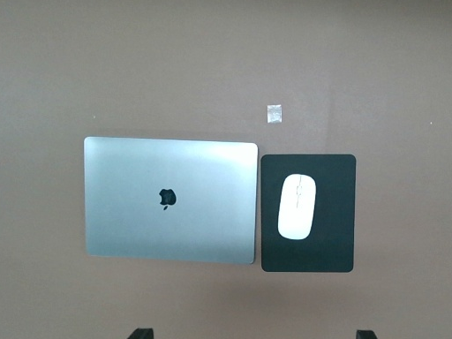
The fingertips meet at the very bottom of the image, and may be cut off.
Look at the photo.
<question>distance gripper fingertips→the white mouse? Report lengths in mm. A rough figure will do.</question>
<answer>about 445 millimetres</answer>
